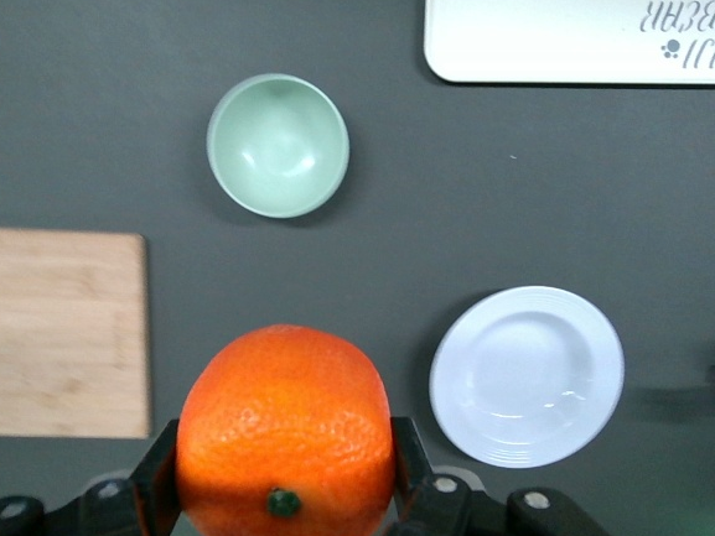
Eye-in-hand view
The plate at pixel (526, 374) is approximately 23 cm in width.
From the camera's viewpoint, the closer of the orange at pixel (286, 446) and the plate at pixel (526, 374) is the orange.
